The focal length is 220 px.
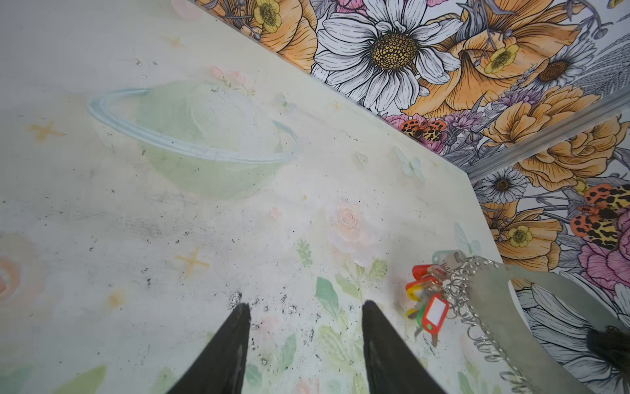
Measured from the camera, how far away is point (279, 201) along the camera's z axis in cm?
32.5

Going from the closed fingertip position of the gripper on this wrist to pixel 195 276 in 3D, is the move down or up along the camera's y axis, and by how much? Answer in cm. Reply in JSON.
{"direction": "down", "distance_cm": 3.4}

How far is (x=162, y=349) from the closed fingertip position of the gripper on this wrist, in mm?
180

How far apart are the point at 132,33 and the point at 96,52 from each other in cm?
6.5

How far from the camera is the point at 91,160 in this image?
0.746ft

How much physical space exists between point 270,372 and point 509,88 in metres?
0.785

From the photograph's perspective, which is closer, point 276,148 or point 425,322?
point 425,322

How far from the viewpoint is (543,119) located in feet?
2.127

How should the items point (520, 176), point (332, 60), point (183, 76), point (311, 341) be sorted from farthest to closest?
point (520, 176), point (332, 60), point (183, 76), point (311, 341)

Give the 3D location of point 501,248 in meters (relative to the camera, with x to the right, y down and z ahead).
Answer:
(0.626, 0.177, 0.711)

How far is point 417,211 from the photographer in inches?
20.08

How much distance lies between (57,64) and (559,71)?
94.9 cm

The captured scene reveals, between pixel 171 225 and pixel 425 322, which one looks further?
pixel 425 322

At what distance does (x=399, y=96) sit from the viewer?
0.604 m

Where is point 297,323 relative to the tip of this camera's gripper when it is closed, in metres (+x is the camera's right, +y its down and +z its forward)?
(-0.011, 0.098, 0.169)

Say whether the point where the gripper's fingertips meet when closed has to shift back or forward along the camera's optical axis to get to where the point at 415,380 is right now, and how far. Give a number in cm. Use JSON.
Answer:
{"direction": "back", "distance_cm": 3.6}

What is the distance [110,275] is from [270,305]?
0.155 meters

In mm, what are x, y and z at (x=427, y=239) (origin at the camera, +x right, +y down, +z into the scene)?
(261, 101, 480)

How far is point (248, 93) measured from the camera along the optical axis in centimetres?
38.9

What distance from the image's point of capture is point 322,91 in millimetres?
519

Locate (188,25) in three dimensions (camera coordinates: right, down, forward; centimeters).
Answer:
(-20.6, -26.7, 38.5)

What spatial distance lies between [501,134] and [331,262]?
741 millimetres

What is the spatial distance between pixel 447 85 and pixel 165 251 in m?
0.691

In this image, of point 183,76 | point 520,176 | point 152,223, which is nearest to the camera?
point 152,223

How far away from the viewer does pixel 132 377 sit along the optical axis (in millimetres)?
179

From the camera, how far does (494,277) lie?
0.863 feet

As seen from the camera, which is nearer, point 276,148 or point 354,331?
point 354,331
